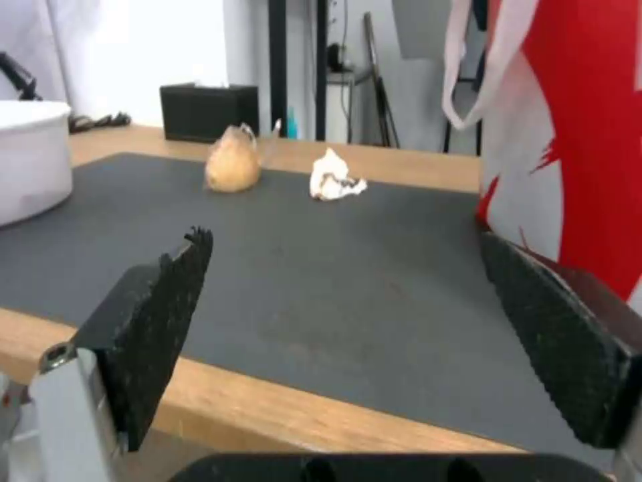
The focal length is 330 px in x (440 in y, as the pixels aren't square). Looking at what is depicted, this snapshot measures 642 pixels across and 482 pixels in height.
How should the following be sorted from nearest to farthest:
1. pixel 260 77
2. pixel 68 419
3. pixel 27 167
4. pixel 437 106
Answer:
pixel 68 419 → pixel 27 167 → pixel 260 77 → pixel 437 106

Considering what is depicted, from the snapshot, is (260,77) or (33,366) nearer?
(33,366)

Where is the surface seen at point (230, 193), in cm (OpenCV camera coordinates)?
(-14.5, -5.4, 52.2)

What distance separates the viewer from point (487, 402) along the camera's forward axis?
0.23 m

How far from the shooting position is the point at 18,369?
0.26 m

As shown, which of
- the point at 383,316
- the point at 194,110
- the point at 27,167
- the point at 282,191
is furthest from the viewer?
the point at 194,110

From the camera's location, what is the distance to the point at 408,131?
2.90 meters

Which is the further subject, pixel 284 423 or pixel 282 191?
pixel 282 191

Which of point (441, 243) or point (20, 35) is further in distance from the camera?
point (20, 35)

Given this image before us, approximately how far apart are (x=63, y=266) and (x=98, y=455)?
379 mm

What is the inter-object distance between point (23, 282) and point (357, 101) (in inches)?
82.20

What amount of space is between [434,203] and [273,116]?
2.084ft

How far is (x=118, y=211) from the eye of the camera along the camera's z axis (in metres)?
0.47

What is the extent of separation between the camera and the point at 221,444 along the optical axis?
215 millimetres

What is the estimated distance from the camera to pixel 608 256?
21.9 cm

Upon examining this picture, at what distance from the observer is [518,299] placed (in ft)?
0.34

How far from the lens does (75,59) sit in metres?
0.96

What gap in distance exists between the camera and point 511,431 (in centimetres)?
21.1

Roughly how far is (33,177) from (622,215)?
58.8cm

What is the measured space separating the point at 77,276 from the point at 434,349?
35.5 centimetres

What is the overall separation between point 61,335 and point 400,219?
1.259ft

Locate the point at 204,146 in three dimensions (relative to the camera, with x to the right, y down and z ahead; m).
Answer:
(-0.273, -0.160, 0.765)

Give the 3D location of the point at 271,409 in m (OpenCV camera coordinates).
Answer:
(-0.034, 0.087, 0.222)
